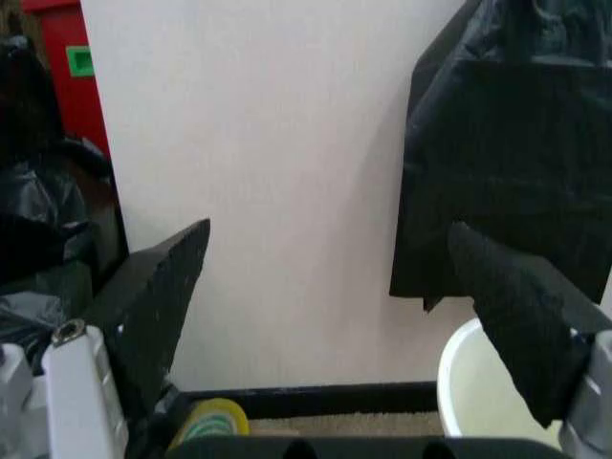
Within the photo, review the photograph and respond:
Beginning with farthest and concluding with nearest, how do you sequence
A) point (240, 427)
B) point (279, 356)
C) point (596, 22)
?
point (279, 356)
point (240, 427)
point (596, 22)

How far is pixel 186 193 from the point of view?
0.489 meters

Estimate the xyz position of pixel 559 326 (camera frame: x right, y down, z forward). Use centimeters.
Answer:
(6.3, 1.8, 7.6)

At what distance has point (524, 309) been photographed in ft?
0.284

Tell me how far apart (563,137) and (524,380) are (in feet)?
1.359

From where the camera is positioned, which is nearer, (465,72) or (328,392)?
(465,72)

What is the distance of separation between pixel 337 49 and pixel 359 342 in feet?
1.226

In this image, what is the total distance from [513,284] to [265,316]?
48.9 cm

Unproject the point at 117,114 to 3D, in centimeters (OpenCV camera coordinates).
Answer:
(-28.1, -12.9, 45.6)

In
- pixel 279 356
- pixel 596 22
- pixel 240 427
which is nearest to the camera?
pixel 596 22

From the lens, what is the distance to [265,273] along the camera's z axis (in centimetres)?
52.8

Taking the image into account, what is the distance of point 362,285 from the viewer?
1.756ft

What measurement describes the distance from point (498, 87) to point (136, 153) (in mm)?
505

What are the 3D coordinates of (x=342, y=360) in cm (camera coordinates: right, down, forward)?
(6.9, 18.3, 57.7)

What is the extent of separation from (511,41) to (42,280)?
60.4 centimetres

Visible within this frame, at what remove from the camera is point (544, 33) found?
36.1 centimetres

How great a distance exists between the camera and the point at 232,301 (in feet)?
1.779

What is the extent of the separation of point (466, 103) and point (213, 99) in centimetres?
34.1

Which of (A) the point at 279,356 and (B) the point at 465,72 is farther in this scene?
(A) the point at 279,356

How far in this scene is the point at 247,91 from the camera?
448 mm

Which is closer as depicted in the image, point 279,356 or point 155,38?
point 155,38

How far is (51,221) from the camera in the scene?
16.30 inches

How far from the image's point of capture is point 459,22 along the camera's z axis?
0.380 metres
